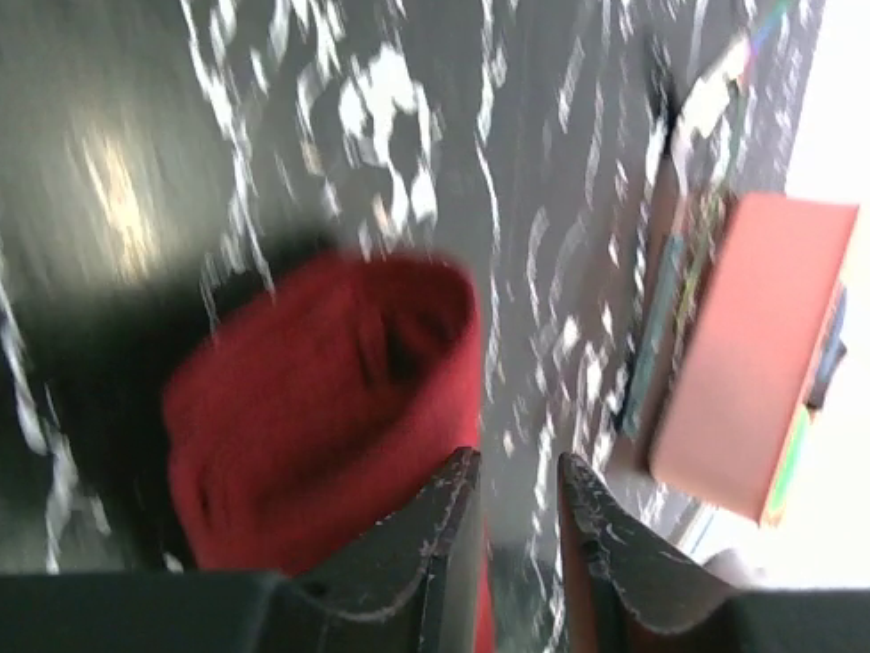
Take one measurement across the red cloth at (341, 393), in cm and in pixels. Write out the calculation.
Actual size ≈ 7.3 cm
Edges: (177, 507), (474, 302)
Size in pixels = √((474 - 177)² + (507 - 302)²) = 361 px
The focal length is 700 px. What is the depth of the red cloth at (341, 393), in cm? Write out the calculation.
Distance = focal length · actual size / size in pixels = 700 · 7.3 / 361 = 14.2 cm
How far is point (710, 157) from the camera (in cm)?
41.0
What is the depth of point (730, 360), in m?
0.461
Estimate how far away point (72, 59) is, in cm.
10.2
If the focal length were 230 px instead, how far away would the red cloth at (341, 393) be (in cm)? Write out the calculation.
Distance = focal length · actual size / size in pixels = 230 · 7.3 / 361 = 4.7 cm
